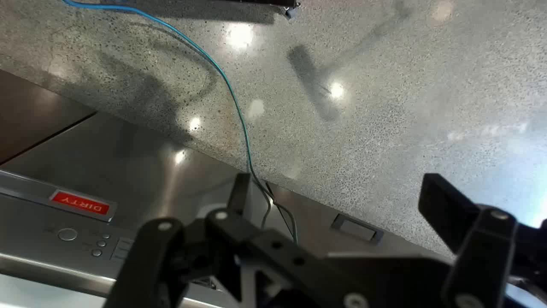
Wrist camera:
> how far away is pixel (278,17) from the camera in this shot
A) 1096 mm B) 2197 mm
A)
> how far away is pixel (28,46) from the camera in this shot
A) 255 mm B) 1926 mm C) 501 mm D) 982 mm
D)
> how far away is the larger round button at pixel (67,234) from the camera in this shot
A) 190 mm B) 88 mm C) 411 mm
C)
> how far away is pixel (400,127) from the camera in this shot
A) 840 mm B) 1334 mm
B)
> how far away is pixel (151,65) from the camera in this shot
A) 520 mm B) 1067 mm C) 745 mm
B)
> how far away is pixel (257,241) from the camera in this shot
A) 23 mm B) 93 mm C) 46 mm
B)
